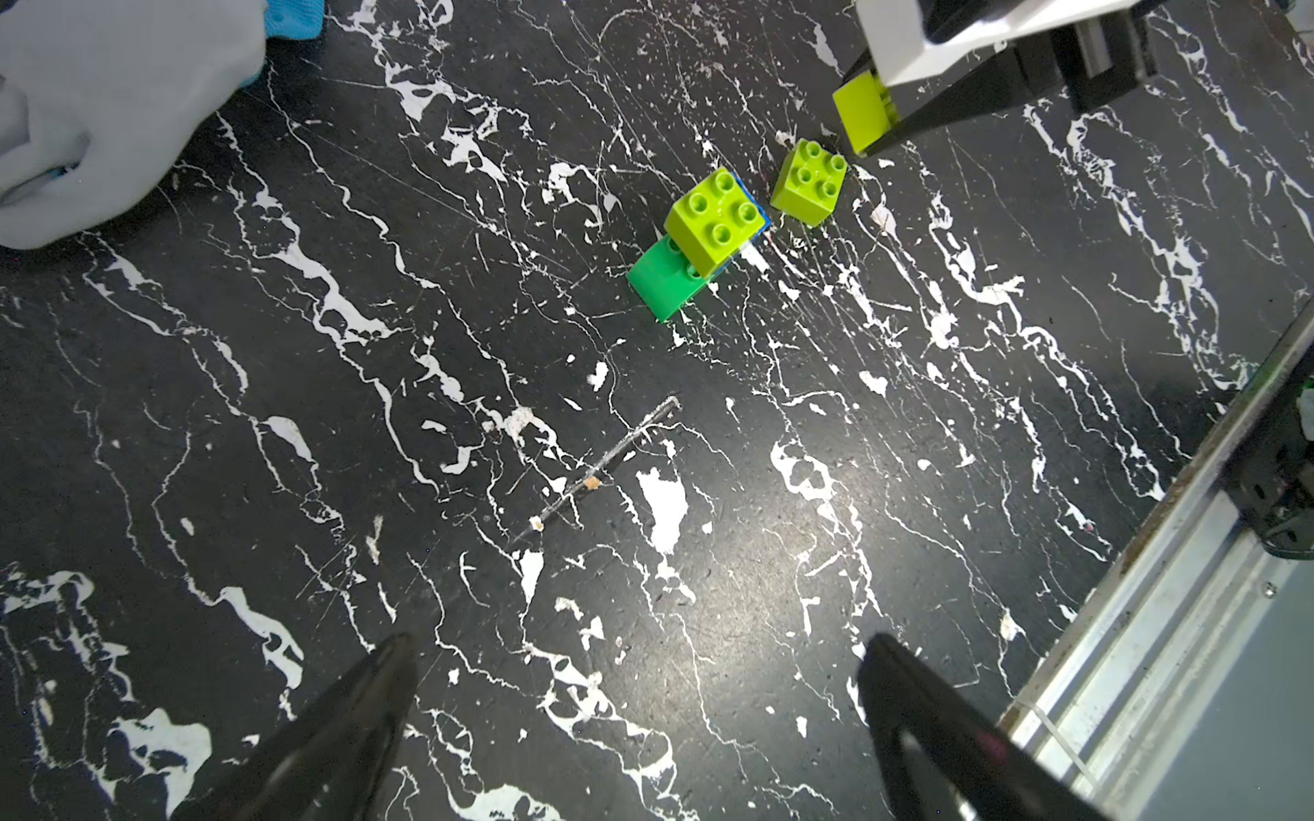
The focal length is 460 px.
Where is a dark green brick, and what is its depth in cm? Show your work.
Location: (661, 284)
Edge pixels: (644, 255), (684, 303)
Apparent size = √((684 − 644)² + (303 − 255)²) = 62 px
Actual size ≈ 3.2 cm
Distance = focal length × actual size ÷ apparent size = 460 × 3.2 ÷ 62 = 23.7 cm
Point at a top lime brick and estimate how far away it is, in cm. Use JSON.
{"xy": [718, 217], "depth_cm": 20.3}
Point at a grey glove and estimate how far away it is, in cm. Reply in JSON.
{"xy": [107, 107], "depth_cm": 19.3}
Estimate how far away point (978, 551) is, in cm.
27.5
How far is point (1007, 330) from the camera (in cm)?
29.4
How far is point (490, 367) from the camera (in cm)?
23.6
